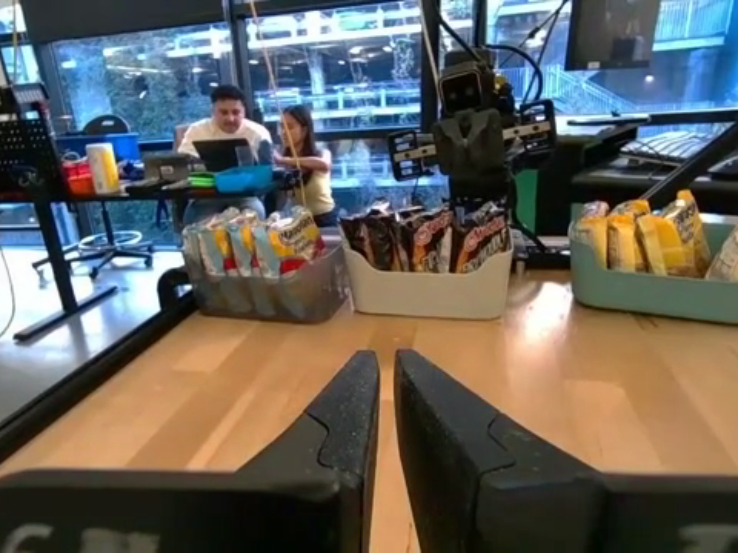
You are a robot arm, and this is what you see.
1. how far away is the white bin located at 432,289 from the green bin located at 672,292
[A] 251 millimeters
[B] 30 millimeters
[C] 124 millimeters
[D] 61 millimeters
A
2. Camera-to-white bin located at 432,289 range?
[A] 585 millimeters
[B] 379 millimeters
A
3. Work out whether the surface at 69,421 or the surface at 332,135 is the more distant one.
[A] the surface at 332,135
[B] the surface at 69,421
A
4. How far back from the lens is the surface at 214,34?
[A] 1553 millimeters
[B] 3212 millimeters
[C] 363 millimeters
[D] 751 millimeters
B
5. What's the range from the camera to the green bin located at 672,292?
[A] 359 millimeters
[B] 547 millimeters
B
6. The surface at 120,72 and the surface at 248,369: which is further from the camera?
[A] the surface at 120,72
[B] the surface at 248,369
A
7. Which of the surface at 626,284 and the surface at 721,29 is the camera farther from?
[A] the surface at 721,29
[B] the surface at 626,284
A
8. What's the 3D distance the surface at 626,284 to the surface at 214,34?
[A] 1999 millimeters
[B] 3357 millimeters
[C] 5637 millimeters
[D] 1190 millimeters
B
